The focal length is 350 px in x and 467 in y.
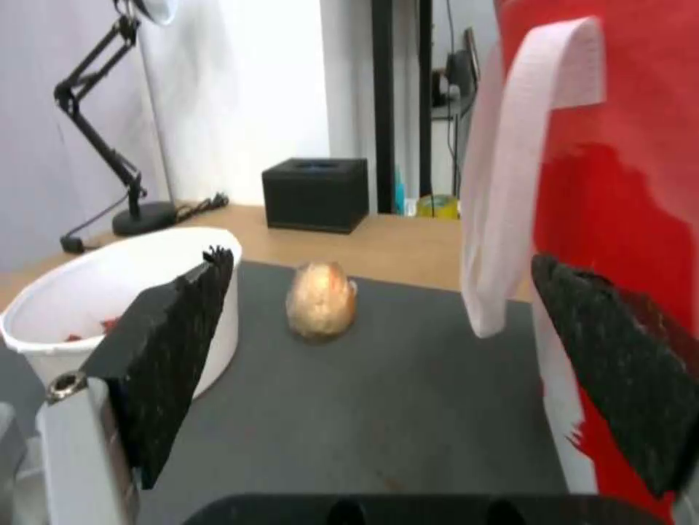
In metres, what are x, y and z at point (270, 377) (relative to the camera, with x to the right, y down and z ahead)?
(-0.088, 0.096, 0.396)

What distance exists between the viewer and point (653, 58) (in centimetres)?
10.8

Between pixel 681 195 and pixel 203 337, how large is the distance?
0.480 feet

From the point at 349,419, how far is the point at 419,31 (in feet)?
3.901

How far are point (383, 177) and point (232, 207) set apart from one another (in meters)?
0.405

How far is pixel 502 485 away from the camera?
10.80 inches

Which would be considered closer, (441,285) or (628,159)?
(628,159)

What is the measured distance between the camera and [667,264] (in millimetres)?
111

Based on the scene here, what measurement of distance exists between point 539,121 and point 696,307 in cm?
6.5

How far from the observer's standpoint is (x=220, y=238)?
469 mm

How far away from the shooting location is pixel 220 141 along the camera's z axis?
938 millimetres

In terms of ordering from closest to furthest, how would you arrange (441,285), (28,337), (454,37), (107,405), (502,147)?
1. (107,405)
2. (502,147)
3. (28,337)
4. (441,285)
5. (454,37)

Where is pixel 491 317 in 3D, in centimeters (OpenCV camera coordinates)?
(7.5, 2.1, 18.6)

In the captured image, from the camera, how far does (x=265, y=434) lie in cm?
33.5

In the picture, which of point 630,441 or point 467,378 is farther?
point 467,378

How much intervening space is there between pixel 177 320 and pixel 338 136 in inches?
31.83

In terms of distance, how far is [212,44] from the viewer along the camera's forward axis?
2.847ft

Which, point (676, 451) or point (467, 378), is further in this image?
point (467, 378)

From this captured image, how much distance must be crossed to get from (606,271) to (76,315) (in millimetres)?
516

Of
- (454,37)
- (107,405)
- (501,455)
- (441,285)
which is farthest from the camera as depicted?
(454,37)

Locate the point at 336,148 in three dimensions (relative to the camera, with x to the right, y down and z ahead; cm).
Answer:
(-3.2, -20.9, 85.4)

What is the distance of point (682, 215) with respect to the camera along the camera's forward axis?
10.6 cm

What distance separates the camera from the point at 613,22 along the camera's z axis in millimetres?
115
